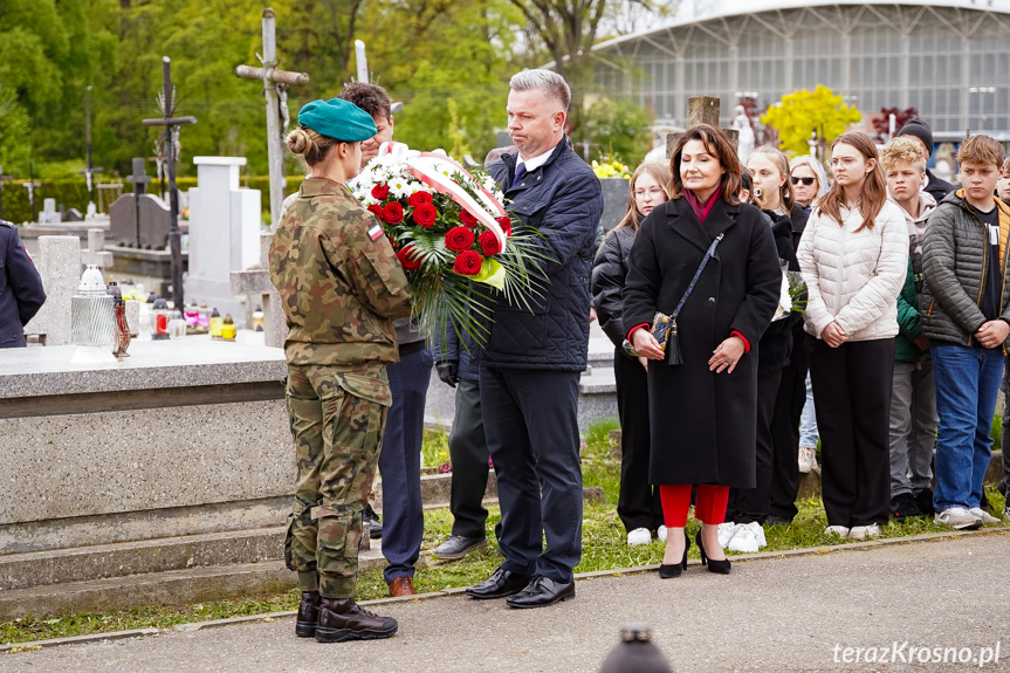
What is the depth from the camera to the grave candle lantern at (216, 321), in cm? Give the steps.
Edges: (216, 307), (215, 339)
True span parallel to the image plane ~ 32.4 cm
Apparent span = sqrt((216 - 215)**2 + (339 - 307)**2) = 32 px
Focal length ~ 1250 px
Distance from the camera = focal length * true span / apparent span = 1250 * 32.4 / 32 = 1265.6 cm
